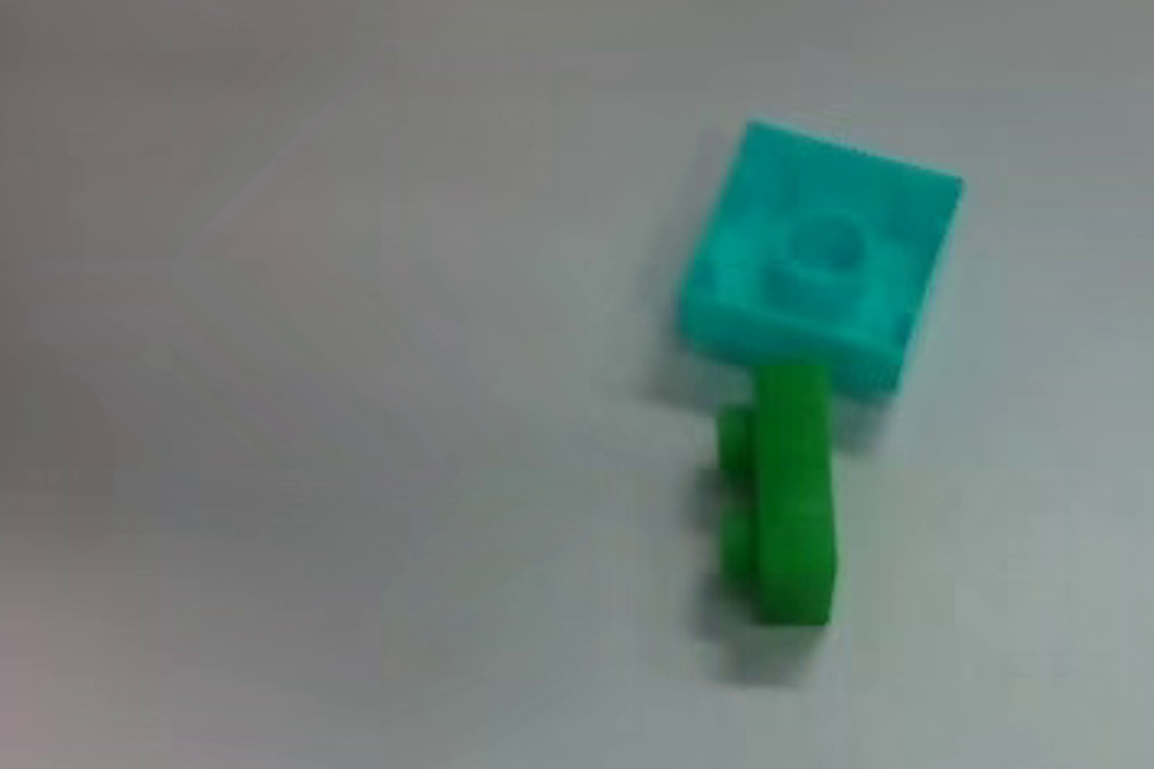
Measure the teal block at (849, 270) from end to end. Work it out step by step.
True size: about 3.1 cm
Edge pixels: (708, 231), (928, 293)
Apparent size = sqrt((928 - 708)^2 + (293 - 231)^2) = 229 px
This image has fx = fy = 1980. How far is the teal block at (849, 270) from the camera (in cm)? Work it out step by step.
Depth = focal length * true size / apparent size = 1980 * 3.1 / 229 = 26.8 cm
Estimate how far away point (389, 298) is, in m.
0.271
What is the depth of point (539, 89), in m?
0.290
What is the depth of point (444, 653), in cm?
24.7
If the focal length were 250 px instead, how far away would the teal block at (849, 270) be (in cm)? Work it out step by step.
Depth = focal length * true size / apparent size = 250 * 3.1 / 229 = 3.4 cm
